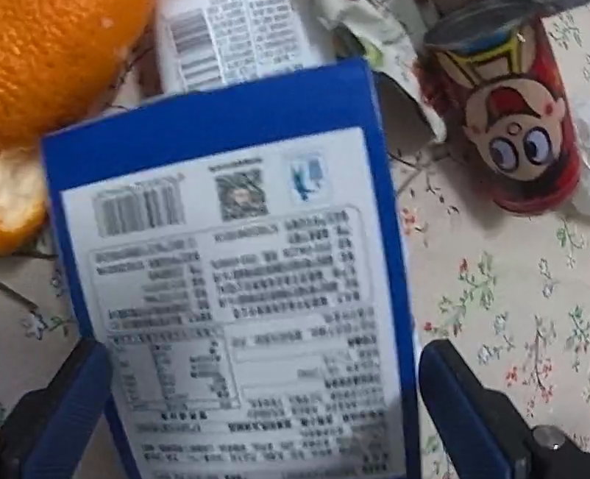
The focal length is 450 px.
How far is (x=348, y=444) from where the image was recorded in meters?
0.110

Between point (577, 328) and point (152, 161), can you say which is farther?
point (577, 328)

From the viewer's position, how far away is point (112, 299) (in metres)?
0.109

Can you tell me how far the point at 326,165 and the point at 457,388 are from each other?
5.9cm

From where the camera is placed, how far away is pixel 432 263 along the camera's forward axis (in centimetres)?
19.2

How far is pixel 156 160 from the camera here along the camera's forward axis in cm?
10.3

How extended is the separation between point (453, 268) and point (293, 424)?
0.387ft

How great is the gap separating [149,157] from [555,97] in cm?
14.8

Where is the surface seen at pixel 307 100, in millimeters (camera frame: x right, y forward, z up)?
(3, 100, 32)

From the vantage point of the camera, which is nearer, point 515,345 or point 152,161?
point 152,161

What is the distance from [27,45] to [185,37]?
48mm

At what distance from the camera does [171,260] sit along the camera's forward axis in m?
0.106

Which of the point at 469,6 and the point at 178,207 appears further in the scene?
the point at 469,6

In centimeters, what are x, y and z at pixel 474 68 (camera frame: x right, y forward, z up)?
(6.6, 14.7, 6.1)

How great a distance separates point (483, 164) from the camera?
0.595 ft

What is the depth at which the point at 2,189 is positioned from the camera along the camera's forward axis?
0.104 m

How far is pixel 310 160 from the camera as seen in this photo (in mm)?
101

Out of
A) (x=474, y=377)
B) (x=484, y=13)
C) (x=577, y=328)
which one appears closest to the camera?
(x=474, y=377)

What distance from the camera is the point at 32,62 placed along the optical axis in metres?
0.090

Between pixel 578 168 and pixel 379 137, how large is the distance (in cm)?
12.6

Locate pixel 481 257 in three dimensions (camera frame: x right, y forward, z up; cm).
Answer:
(9.0, 20.5, -0.9)

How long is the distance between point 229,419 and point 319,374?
2.7cm

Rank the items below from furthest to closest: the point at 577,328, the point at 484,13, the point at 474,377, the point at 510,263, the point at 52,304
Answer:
the point at 577,328, the point at 510,263, the point at 484,13, the point at 52,304, the point at 474,377
